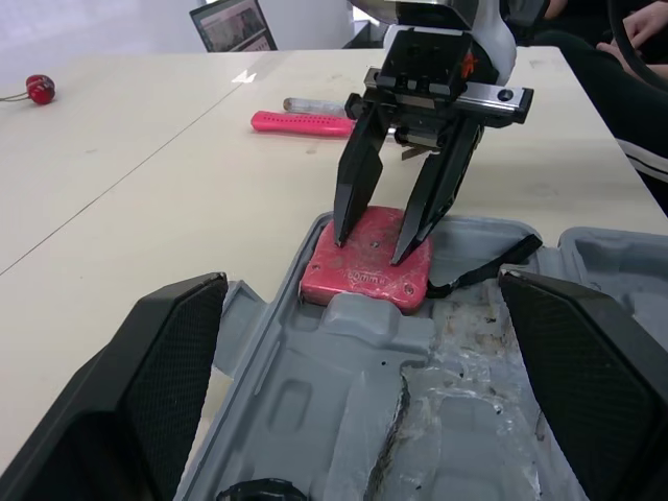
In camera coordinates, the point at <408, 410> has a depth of 0.15 meters.
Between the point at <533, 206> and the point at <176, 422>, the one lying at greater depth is the point at <533, 206>.
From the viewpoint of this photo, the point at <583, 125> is 0.34 meters away.
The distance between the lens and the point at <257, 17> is 1.06 meters.
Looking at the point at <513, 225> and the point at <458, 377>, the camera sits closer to the point at <458, 377>.
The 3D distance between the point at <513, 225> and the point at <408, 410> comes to 0.12 meters.
